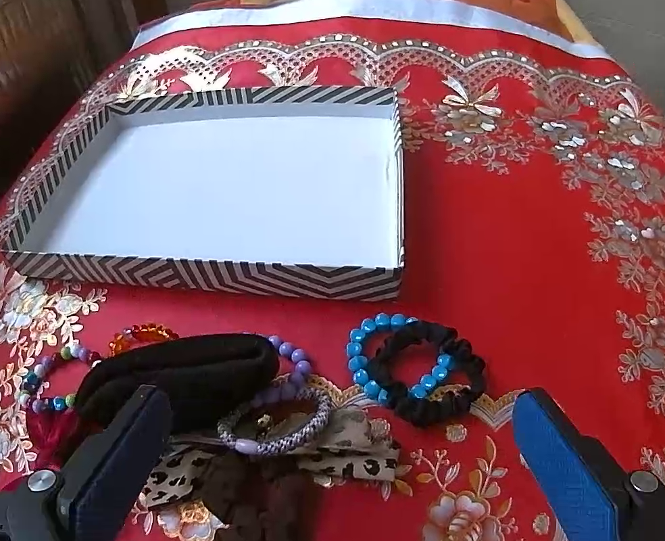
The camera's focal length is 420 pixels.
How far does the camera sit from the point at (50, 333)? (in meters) Depth: 0.267 meters.
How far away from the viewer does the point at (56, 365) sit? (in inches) Maybe 9.8 inches.
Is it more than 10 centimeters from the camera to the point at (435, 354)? yes
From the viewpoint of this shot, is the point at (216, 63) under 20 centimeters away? no
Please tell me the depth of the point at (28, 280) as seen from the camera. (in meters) Looks like 0.301 meters.
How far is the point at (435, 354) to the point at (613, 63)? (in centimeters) Roughly 51.3 centimeters in a straight line.
